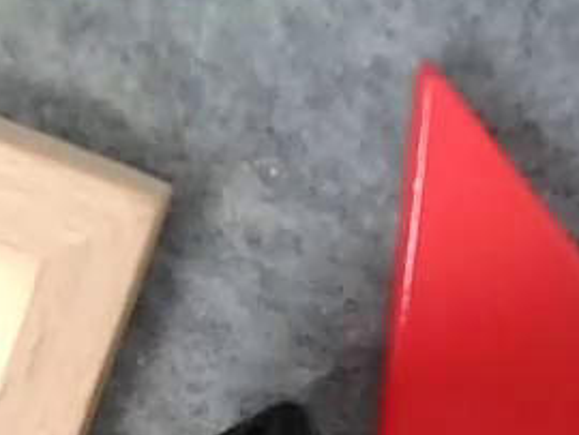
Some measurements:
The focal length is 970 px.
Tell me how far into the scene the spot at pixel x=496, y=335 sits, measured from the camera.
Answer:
10 cm
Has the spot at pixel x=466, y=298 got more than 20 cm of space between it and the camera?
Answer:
No
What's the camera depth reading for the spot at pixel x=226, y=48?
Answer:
11 cm
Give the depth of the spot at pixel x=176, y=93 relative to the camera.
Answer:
11 cm
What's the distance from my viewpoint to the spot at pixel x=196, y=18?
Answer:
11 cm
